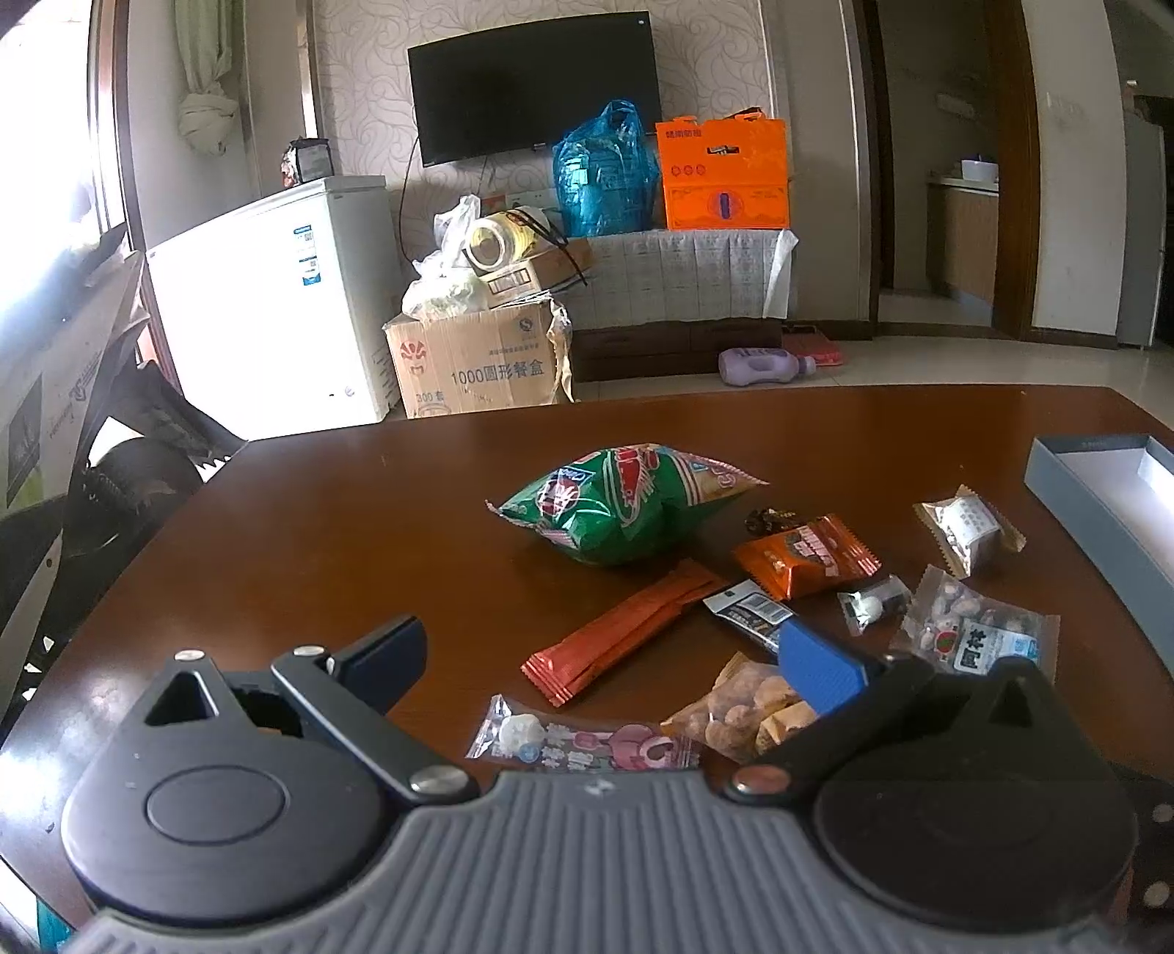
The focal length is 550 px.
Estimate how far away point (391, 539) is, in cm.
38.9
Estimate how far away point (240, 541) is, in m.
0.406
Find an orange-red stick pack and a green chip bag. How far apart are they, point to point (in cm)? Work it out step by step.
Orange-red stick pack: pixel (624, 632), depth: about 26.7 cm
Green chip bag: pixel (624, 503), depth: about 30.0 cm
Gap across the image: about 6.3 cm
Depth gap = 30.0 - 26.7 = 3.3 cm
Total distance = sqrt(gap across the image^2 + depth gap^2) = sqrt(6.3^2 + 3.3^2) = 7.1 cm
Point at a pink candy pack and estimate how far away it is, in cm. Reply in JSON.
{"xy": [580, 742], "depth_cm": 22.0}
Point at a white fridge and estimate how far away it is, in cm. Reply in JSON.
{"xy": [287, 309], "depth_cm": 173.7}
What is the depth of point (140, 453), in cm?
92.3
